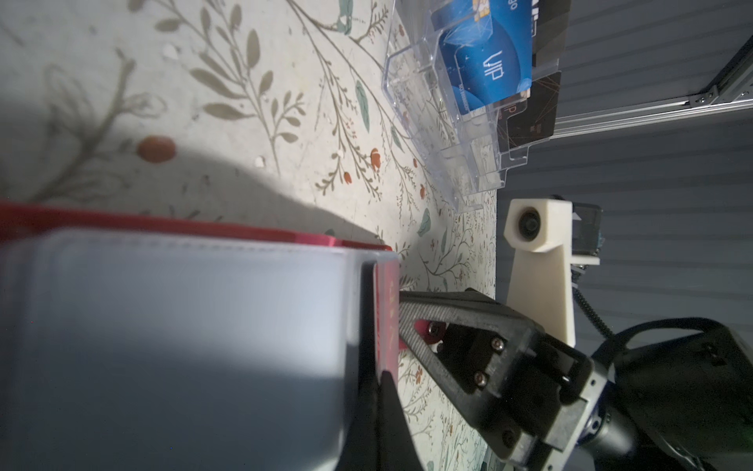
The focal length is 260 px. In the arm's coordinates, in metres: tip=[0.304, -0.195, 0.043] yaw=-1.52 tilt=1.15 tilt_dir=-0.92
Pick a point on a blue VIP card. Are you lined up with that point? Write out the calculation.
Blue VIP card: pixel (487, 44)
Spot straight below the gripper: (316, 369)
Gap right in the image: about 0.092 m
Gap up in the image: about 0.173 m
Image right, in the arm's axes = (cos(yaw), sin(yaw)) = (cos(-1.52), sin(-1.52)) = (0.051, -0.999)
Image up, in the arm's axes = (-sin(yaw), cos(yaw)) = (0.999, 0.051)
Move = gap right * image right + gap up * image up = 0.092 * (0.051, -0.999) + 0.173 * (0.999, 0.051) = (0.178, -0.083) m
New position = tip + move = (0.304, -0.195) + (0.178, -0.083) = (0.482, -0.278) m
Length of the move = sqrt(0.178^2 + (-0.083)^2) = 0.196 m
Lined up (within 0.02 m)? 0.196 >= 0.02, so no
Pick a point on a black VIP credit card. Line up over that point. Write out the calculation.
Black VIP credit card: pixel (524, 128)
Spot straight below the gripper: (316, 369)
Gap right in the image: about 0.213 m
Gap up in the image: about 0.163 m
Image right, in the arm's axes = (cos(yaw), sin(yaw)) = (cos(-1.52), sin(-1.52)) = (0.051, -0.999)
Image up, in the arm's axes = (-sin(yaw), cos(yaw)) = (0.999, 0.051)
Move = gap right * image right + gap up * image up = 0.213 * (0.051, -0.999) + 0.163 * (0.999, 0.051) = (0.174, -0.204) m
New position = tip + move = (0.304, -0.195) + (0.174, -0.204) = (0.478, -0.399) m
Length of the move = sqrt(0.174^2 + (-0.204)^2) = 0.268 m
Lined up to begin with (within 0.02 m)? 0.268 >= 0.02, so no
